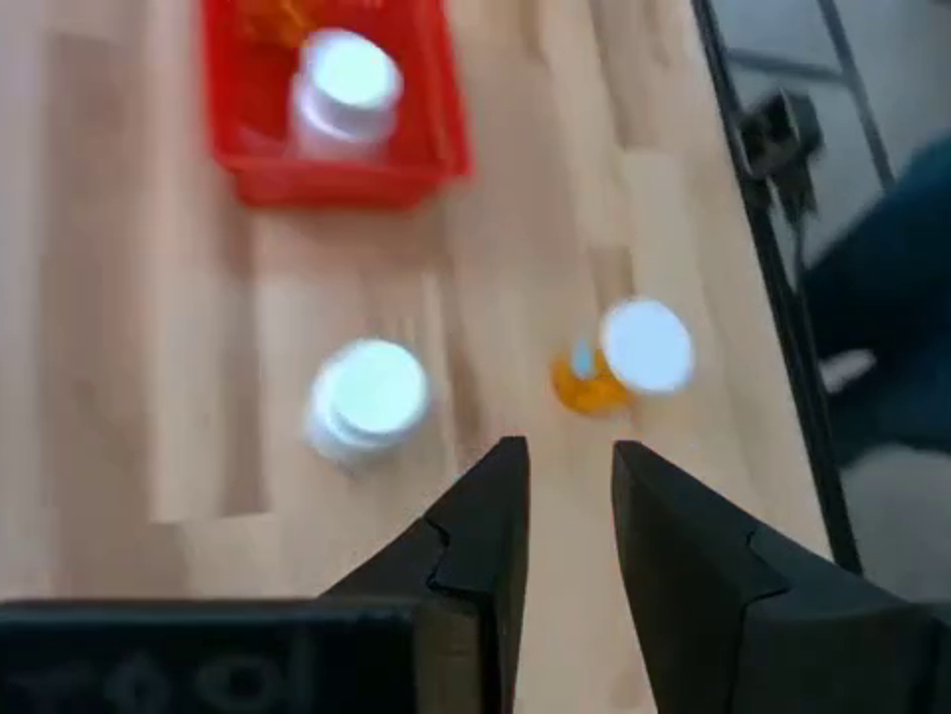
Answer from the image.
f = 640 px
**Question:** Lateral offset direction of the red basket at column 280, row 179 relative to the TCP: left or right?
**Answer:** left

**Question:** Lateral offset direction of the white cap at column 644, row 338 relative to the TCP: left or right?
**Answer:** right

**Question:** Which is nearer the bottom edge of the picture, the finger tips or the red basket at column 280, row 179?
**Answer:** the finger tips

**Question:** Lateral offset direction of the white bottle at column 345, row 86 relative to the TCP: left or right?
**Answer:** left

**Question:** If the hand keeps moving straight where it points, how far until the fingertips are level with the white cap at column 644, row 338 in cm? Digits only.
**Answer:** 18.9

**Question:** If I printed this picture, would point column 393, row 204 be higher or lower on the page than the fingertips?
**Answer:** higher

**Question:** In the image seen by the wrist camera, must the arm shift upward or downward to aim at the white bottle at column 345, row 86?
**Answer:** up

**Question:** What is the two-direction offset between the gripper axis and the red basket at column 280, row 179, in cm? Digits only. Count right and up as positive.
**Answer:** -11.6, 3.5

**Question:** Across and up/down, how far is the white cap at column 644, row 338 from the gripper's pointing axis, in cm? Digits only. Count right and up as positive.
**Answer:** 4.7, -3.6

